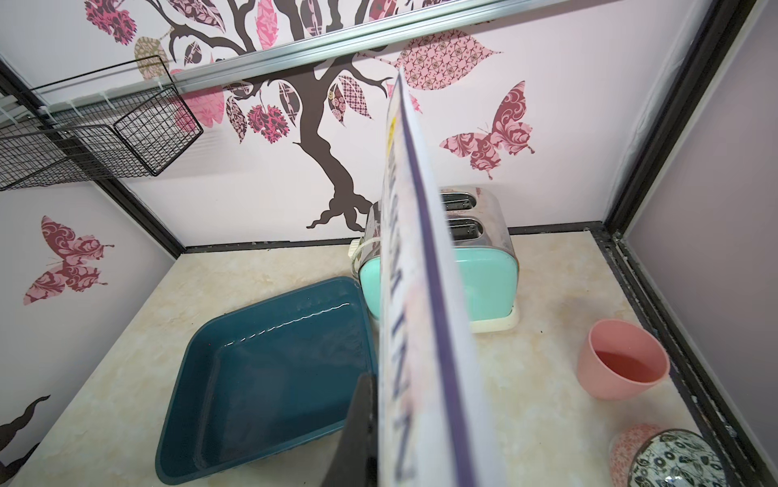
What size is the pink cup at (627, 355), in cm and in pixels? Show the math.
Real size ~ 10.0 cm
Edges: (609, 399), (639, 327)
Size in pixels = sqrt((639 - 609)**2 + (399 - 327)**2) = 78 px
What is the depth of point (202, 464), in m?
0.449
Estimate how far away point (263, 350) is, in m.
0.569
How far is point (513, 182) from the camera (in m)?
0.611
